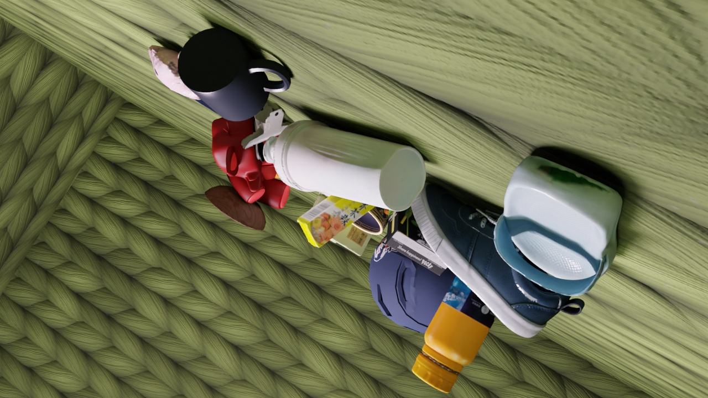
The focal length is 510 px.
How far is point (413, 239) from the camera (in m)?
0.670
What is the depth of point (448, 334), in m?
0.690
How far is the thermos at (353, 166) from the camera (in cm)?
62.5
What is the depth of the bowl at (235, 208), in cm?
86.6
